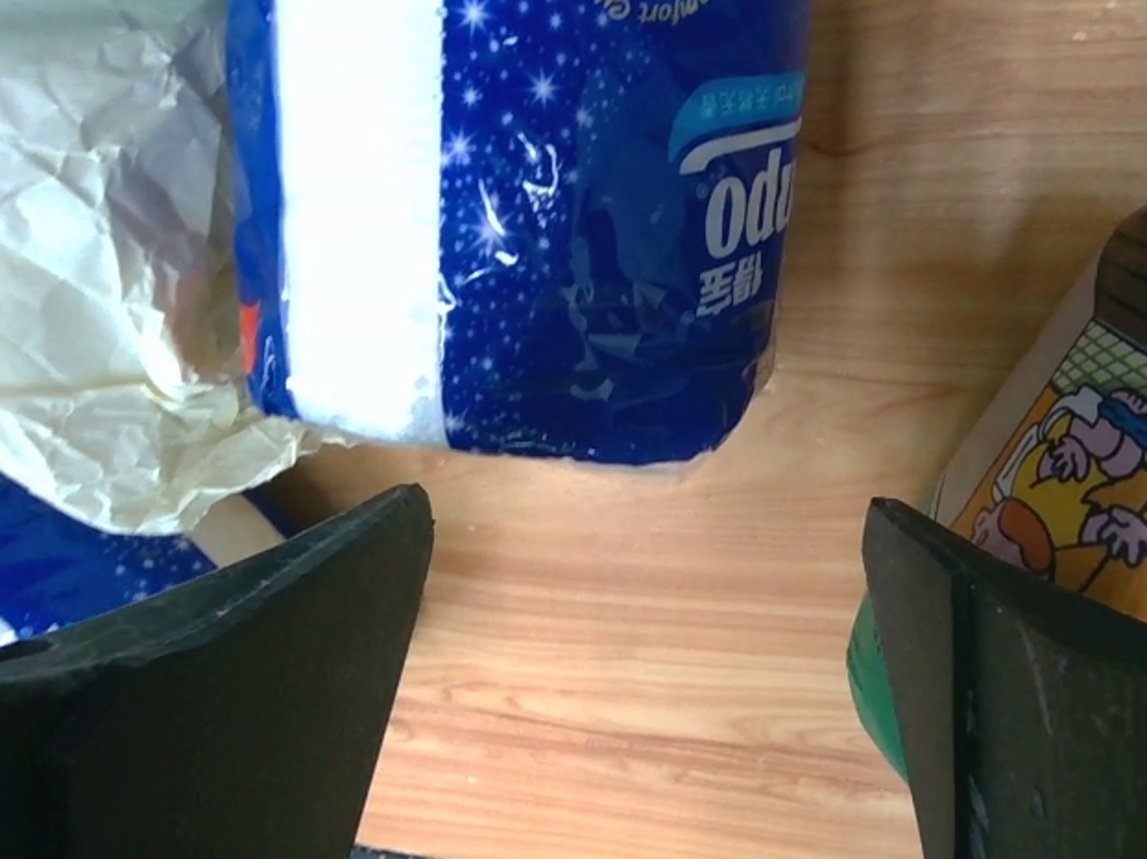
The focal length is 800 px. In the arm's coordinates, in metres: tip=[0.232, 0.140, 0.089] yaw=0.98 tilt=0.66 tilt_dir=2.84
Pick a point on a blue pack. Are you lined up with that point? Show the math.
Blue pack: at (518, 130)
Spot straight below the gripper: (717, 407)
Offset right in the picture ~ -0.009 m
Offset up in the picture ~ 0.065 m
Picture right, in the arm's axes = (cos(yaw), sin(yaw)) = (cos(0.98), sin(0.98)) = (0.557, 0.830)
Picture up, in the arm's axes = (-sin(yaw), cos(yaw)) = (-0.830, 0.557)
Move = offset right * picture right + offset up * picture up = -0.009 * (0.557, 0.830) + 0.065 * (-0.830, 0.557) = (-0.059, 0.029) m
Goal = tip + move = (0.232, 0.140) + (-0.059, 0.029) = (0.173, 0.169) m
Length of the move = sqrt((-0.059)**2 + 0.029**2) = 0.066 m
Lined up (within 0.02 m)? 0.066 >= 0.02, so no
